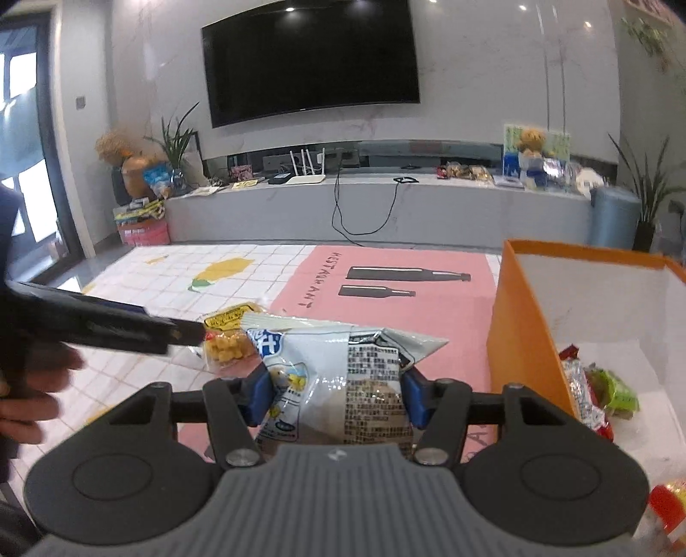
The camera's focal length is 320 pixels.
So how far is the spot at <108, 182> from the spot at <179, 85>?
[A] 105cm [B] 207cm
[A] 105cm
Compute the depth of the spot at <562, 187> in camera coordinates.
[A] 225cm [B] 409cm [C] 124cm
[C] 124cm
camera to the spot at <197, 307> distance pls
[A] 76cm [B] 138cm [C] 42cm [D] 252cm
[C] 42cm
Between the spot at <179, 85> and the spot at <108, 182>, how much farther out is the latter?
[A] 13cm [B] 42cm [C] 23cm
[B] 42cm
